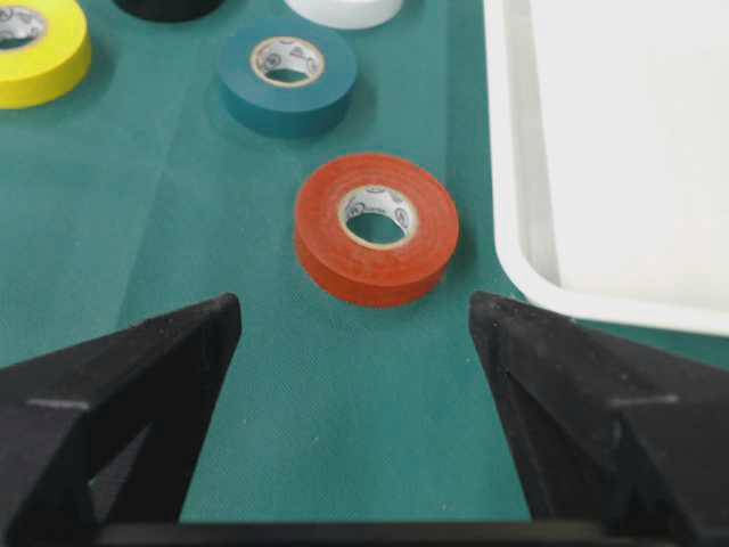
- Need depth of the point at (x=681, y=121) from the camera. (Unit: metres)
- I'd estimate 0.414 m.
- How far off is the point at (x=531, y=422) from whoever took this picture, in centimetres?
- Looks like 13.2 cm.
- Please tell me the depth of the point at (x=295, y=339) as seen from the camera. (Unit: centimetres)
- 31.4 cm, roughly.
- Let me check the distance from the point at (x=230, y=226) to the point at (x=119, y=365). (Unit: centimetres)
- I get 24.6 cm.
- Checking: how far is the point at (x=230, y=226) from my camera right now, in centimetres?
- 34.1 cm from the camera.
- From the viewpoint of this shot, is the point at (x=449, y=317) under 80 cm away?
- Yes
